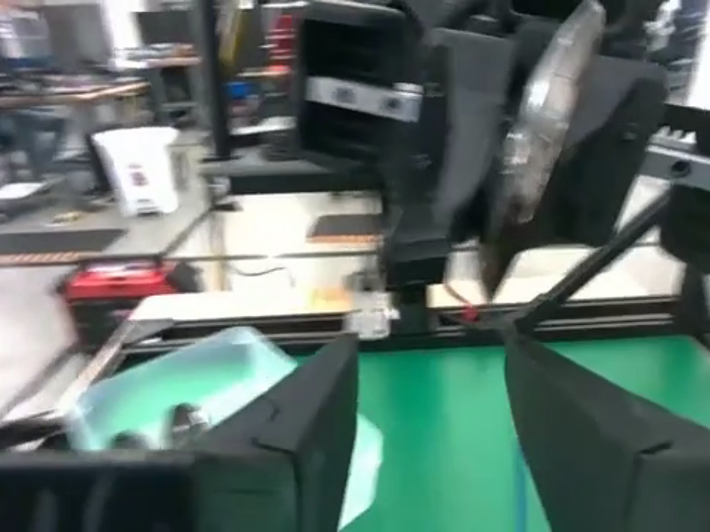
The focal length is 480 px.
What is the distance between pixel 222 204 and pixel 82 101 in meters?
3.718

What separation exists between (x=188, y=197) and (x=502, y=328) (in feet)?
12.246

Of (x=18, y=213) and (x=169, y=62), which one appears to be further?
(x=169, y=62)

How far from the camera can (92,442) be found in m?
0.443

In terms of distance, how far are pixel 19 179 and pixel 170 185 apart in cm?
148.0

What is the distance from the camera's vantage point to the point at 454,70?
0.146 meters

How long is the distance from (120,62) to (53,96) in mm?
970

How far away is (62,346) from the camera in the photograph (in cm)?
224.9

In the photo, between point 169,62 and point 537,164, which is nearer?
point 537,164

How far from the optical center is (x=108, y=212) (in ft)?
12.768

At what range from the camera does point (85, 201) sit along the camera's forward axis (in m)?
4.054

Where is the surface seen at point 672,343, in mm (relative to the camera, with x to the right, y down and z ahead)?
(398, 97, 568)

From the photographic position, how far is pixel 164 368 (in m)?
0.531

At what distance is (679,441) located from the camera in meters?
0.057

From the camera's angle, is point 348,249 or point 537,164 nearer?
point 537,164

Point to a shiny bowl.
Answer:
(550,89)

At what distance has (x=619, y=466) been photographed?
0.059 meters

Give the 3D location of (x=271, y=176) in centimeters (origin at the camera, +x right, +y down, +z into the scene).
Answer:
(-15.8, -17.2, 93.8)
